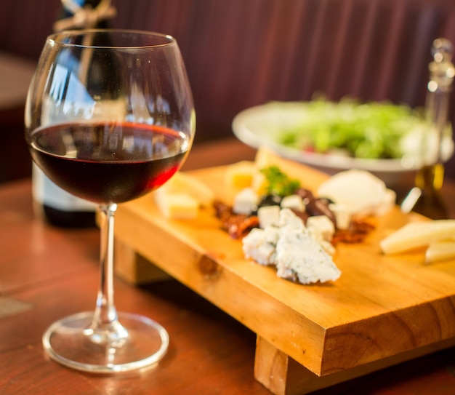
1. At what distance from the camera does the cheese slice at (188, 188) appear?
88.2 cm
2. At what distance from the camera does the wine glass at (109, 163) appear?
72.0 cm
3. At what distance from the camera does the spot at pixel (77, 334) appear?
78.0 cm
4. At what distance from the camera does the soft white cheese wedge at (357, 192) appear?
88.9 cm
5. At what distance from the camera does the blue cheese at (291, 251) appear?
74.5 cm
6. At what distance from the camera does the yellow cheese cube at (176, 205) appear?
84.1 cm
